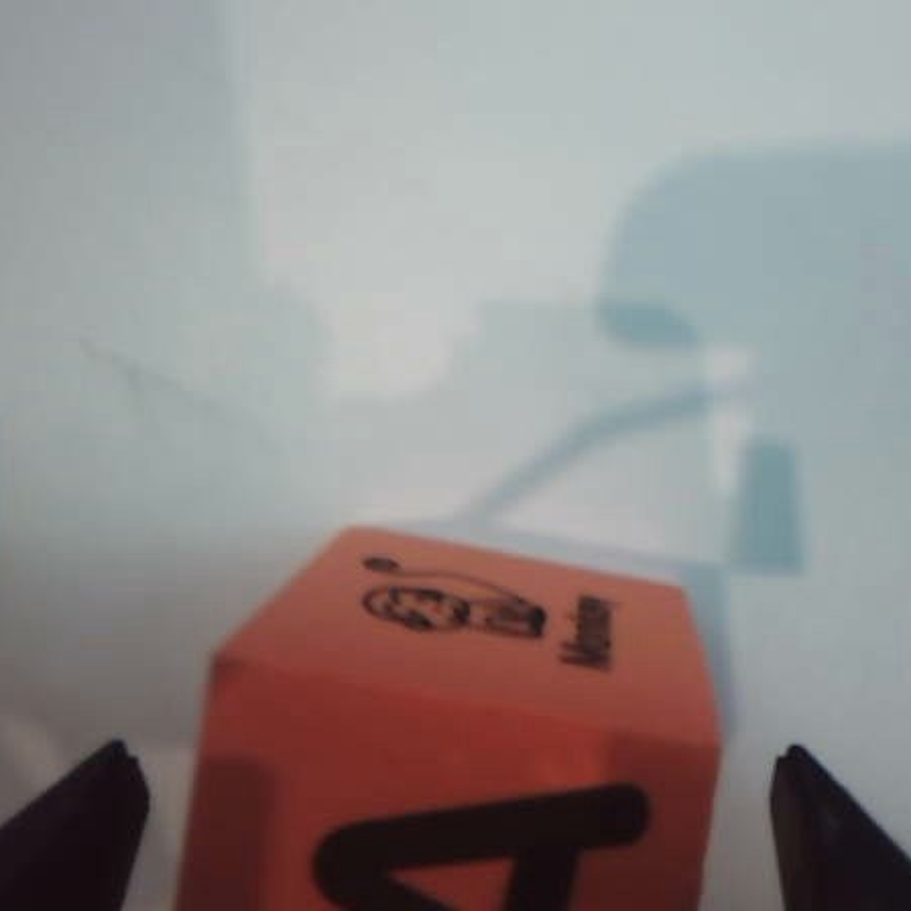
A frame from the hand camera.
In the gripper's own coordinates, how far up or down is the orange letter block from its approach axis (cm)?
up 1.3
